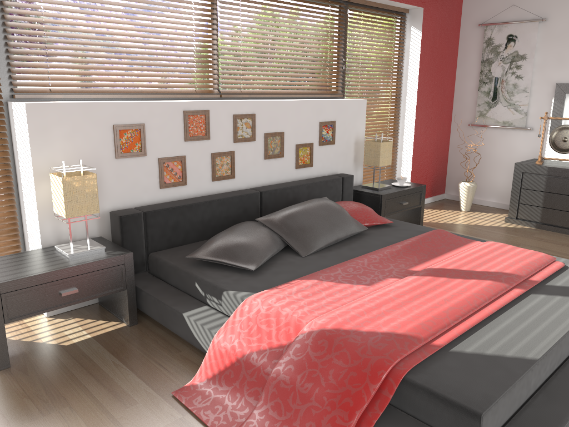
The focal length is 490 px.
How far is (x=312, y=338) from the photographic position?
1.96 meters

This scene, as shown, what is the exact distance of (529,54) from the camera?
5093 millimetres

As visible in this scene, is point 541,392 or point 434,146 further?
point 434,146

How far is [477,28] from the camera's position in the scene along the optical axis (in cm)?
545

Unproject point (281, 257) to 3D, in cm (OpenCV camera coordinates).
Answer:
(-1, 26, 295)

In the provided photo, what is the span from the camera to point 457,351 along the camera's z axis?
6.27ft

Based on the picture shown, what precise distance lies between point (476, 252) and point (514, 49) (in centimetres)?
327

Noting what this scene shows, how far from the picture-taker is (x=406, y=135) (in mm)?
5404

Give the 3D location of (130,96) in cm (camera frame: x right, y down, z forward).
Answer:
(-101, -76, 322)

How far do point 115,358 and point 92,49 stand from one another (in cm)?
185

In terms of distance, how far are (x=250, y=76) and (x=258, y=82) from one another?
8cm

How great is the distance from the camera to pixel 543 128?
4.77 metres

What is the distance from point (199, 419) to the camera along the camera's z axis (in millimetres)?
1975

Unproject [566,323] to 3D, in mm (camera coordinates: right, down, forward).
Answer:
(1229, 481, 2148)

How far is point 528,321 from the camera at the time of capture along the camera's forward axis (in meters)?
2.17

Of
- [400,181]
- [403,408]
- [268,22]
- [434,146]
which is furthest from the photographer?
[434,146]

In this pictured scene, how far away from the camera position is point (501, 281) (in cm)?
249

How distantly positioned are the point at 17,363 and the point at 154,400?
2.53 feet

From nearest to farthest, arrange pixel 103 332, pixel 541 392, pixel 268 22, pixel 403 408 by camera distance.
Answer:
pixel 403 408 → pixel 541 392 → pixel 103 332 → pixel 268 22

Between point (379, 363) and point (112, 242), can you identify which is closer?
point (379, 363)

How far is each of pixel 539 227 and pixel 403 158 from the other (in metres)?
1.54

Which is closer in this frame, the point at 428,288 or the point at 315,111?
the point at 428,288

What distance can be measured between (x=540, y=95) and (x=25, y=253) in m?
4.94
